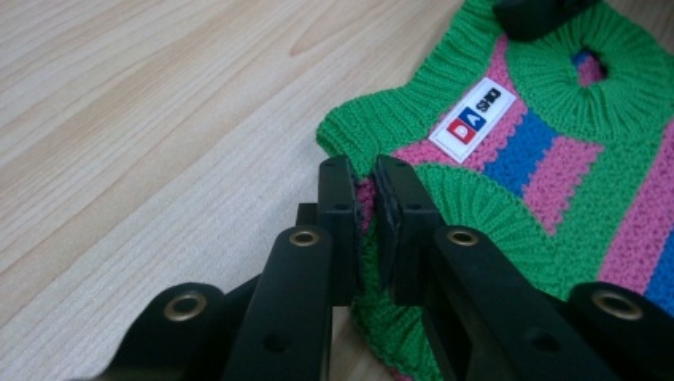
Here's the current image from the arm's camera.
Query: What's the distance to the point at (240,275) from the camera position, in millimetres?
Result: 105mm.
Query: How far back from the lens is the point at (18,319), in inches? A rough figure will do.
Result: 4in.
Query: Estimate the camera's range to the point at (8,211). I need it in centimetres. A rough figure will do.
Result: 11cm.
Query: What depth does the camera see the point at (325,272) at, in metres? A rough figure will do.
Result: 0.06m.
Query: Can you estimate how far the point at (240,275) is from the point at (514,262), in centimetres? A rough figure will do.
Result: 8cm.
